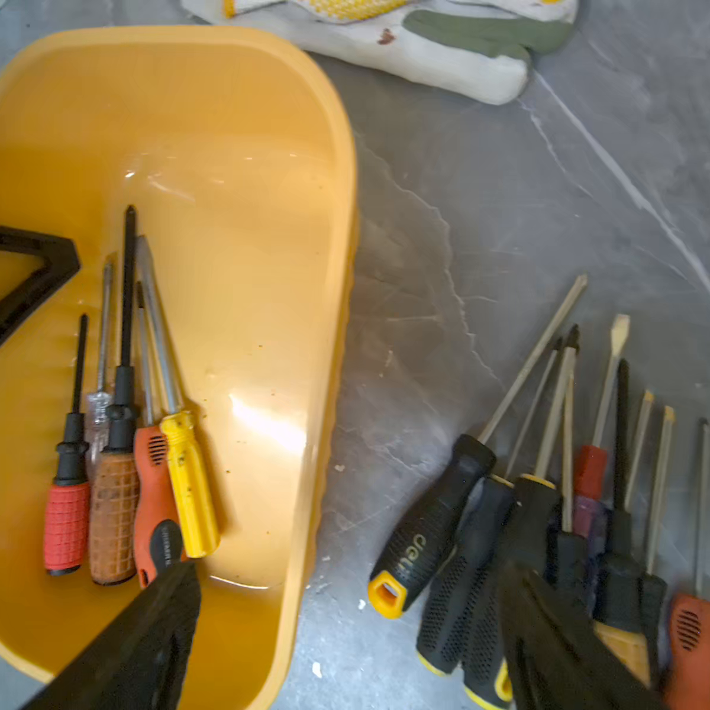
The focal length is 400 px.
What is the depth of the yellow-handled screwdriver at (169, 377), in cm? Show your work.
Actual size: about 16.1 cm
Edge pixels: (141, 236), (205, 555)
Apparent size = sqrt((205 - 141)^2 + (555 - 236)^2) = 325 px
Distance from the camera = focal length * actual size / apparent size = 400 * 16.1 / 325 = 19.8 cm
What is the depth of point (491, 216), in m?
0.223
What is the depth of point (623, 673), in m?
0.061
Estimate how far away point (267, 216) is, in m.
0.210
